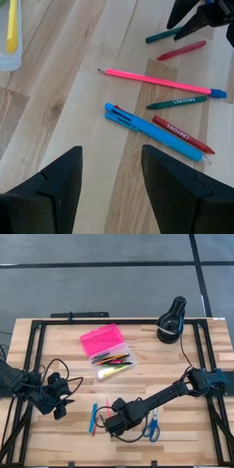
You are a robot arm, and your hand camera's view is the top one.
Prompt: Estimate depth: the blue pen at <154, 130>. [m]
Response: It's roughly 0.265 metres from the lens.

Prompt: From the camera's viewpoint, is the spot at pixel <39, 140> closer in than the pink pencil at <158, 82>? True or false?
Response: True

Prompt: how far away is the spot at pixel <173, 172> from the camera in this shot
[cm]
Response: 7.6 centimetres from the camera.

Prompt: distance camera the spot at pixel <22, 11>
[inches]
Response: Approximately 11.4 inches.

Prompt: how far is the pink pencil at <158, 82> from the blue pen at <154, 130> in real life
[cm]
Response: They're about 7.1 centimetres apart.

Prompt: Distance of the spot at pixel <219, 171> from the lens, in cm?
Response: Estimated at 27.8 centimetres.

